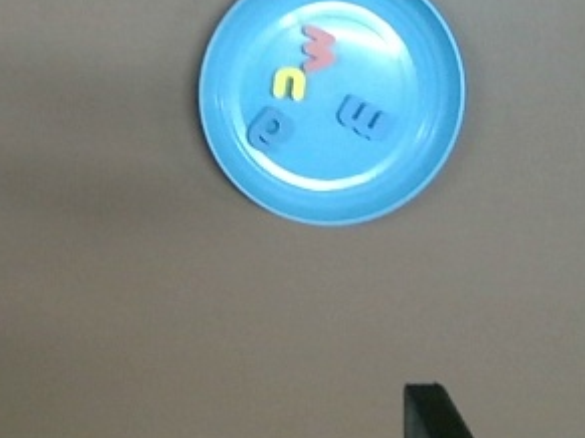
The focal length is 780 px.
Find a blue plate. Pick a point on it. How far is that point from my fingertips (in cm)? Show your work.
Where the fingertips would meet: pixel (176, 396), depth ≈ 16.4 cm
Blue plate: pixel (332, 71), depth ≈ 59.4 cm
Forward = object depth - fingertip depth = 59.4 - 16.4 = 43.0 cm
Right of the fingertips ≈ 9.1 cm
Down from the fingertips ≈ -9.2 cm
Total distance = √(forward² + right² + down²) = √(43.0² + 9.1² + (-9.2)²) = 44.9 cm
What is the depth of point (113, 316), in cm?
62.7
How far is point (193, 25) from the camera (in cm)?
59.6
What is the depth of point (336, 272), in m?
0.620
